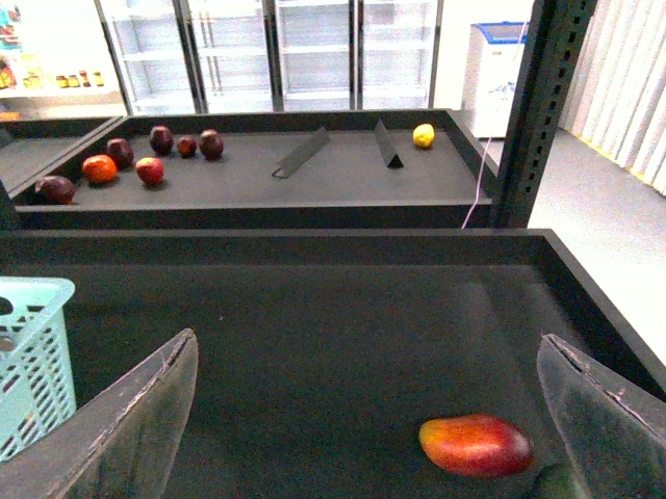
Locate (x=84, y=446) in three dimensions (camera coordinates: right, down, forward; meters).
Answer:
(-0.038, 0.029, 0.063)

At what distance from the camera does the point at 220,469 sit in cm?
48.4

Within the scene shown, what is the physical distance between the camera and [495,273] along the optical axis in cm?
81.1

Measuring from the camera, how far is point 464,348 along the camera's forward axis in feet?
2.12

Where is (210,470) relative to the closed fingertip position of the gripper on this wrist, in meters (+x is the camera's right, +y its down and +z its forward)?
(-0.151, 0.232, 0.383)

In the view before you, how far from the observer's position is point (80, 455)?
2.41 inches

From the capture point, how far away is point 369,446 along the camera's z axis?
50.3 centimetres

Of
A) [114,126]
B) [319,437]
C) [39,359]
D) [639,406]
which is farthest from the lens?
[114,126]

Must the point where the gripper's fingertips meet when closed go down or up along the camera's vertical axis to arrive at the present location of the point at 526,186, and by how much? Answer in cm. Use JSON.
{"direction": "up", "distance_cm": 15.0}

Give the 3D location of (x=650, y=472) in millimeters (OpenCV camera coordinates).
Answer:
(53, 37, 69)

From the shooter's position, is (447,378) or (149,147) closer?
(447,378)

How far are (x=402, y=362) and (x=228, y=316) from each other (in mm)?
304

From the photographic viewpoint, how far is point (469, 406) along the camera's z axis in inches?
21.62

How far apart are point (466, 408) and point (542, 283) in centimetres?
35.2

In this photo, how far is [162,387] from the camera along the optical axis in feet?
0.26

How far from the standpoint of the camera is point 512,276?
0.80m

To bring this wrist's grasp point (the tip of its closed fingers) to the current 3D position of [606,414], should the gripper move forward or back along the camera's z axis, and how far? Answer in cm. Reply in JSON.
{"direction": "back", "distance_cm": 2.3}

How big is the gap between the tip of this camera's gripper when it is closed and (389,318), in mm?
617

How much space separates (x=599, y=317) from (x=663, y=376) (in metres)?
0.12

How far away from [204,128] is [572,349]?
1.64m

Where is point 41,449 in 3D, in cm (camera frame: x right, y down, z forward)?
(-4.3, 2.9, 6.1)

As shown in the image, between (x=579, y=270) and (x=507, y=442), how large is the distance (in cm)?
37.0

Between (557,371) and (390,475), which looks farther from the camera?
(390,475)

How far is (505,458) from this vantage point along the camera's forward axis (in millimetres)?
450

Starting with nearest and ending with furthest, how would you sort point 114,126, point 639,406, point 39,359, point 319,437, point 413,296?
point 639,406
point 39,359
point 319,437
point 413,296
point 114,126

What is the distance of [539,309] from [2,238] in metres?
1.06

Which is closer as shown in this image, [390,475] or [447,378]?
[390,475]
